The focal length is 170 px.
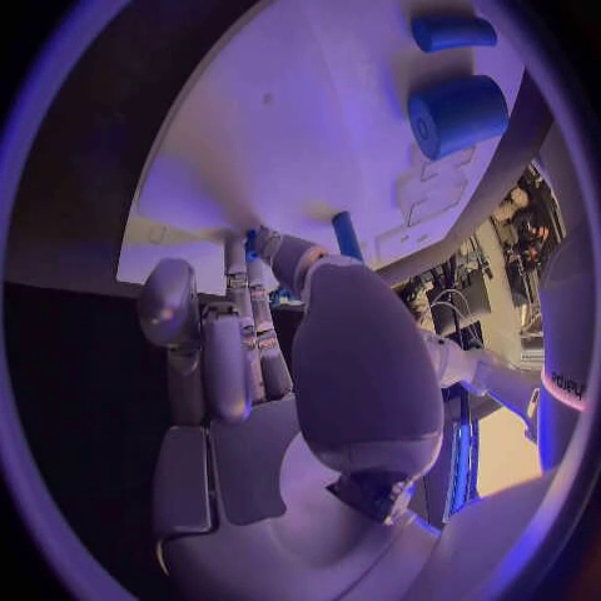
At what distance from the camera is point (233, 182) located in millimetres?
90

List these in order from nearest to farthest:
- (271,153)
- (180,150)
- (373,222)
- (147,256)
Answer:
(180,150), (271,153), (147,256), (373,222)

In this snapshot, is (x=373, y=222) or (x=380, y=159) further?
(x=373, y=222)

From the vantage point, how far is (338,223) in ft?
0.420

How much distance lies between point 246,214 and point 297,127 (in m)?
0.064

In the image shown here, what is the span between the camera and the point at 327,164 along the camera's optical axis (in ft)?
0.317

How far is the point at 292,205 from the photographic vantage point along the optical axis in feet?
0.408

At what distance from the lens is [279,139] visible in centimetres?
7.5

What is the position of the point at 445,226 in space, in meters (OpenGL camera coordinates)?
(0.263, 0.105, -0.221)

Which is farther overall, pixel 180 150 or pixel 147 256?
pixel 147 256

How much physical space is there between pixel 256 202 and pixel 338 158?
0.061 metres

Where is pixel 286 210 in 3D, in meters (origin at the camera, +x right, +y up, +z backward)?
(-0.009, 0.056, -0.127)

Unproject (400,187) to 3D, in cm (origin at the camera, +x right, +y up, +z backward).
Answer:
(9.5, 8.3, -12.6)

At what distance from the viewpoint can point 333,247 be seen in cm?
19.8

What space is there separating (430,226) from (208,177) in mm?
283

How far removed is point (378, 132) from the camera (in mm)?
78

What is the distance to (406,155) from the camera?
0.310 ft

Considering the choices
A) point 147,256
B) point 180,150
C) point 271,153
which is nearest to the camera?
point 180,150

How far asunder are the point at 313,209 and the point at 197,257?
0.113 metres

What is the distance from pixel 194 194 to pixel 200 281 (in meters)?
0.116

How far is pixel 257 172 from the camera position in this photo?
89mm

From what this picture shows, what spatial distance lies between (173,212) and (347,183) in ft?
0.415

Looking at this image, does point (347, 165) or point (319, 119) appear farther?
point (347, 165)
